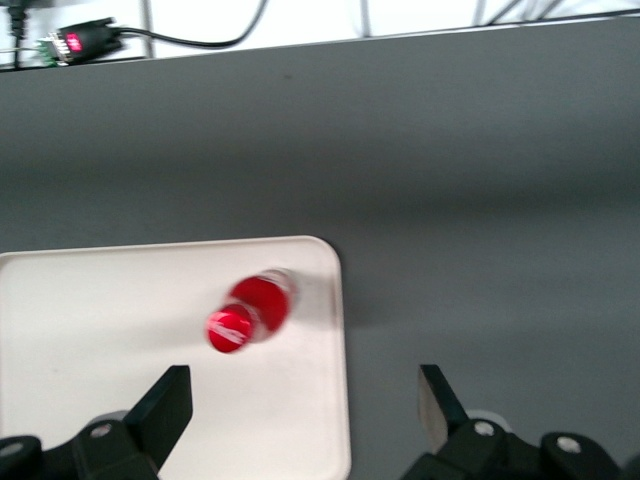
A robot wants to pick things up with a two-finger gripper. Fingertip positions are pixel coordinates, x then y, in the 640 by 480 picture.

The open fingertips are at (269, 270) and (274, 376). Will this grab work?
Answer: No

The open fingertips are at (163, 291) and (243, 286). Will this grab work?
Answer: No

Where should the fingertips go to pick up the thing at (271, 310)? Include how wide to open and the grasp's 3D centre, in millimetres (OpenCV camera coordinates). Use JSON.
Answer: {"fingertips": [[248, 267], [251, 373]], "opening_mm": 82, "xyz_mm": [-57, 62, 297]}

